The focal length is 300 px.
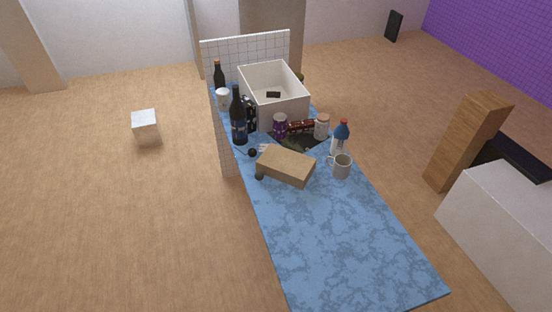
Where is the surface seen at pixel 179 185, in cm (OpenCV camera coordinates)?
(-75.0, 23.1, 237.6)

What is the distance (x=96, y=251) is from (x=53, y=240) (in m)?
0.322

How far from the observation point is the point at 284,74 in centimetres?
171.7

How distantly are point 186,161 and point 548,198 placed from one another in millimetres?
2447

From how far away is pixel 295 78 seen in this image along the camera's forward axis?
1563 millimetres

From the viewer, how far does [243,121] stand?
134.6 centimetres

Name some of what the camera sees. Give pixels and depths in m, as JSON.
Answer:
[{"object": "bottle", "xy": [238, 118], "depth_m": 1.323}, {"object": "mug", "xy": [339, 169], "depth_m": 1.256}]

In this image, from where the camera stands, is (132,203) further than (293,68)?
No

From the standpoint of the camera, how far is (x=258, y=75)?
171.3 centimetres

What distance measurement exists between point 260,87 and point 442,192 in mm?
1630

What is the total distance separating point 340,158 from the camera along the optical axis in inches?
51.45

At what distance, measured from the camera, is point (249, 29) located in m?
2.394

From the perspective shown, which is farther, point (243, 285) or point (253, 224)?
point (253, 224)

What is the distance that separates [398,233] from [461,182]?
105.7 cm

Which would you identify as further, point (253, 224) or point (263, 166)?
point (253, 224)

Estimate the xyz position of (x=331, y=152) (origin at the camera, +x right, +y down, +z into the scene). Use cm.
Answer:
(25.0, -1.6, 136.8)

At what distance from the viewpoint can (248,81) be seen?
1.717 metres

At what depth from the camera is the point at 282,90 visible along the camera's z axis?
177.2 cm
